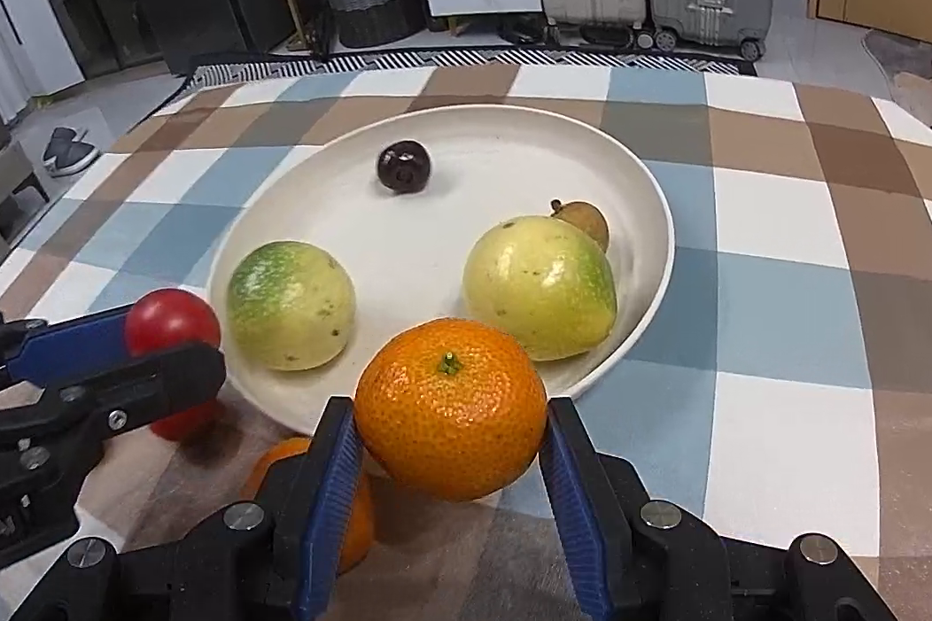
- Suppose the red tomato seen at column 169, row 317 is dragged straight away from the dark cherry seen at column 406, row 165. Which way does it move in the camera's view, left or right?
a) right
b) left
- b)
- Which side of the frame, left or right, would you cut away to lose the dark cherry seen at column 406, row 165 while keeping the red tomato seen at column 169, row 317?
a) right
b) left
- a)
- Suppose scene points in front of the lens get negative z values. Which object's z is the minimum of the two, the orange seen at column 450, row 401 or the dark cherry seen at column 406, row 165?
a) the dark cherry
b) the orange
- a)
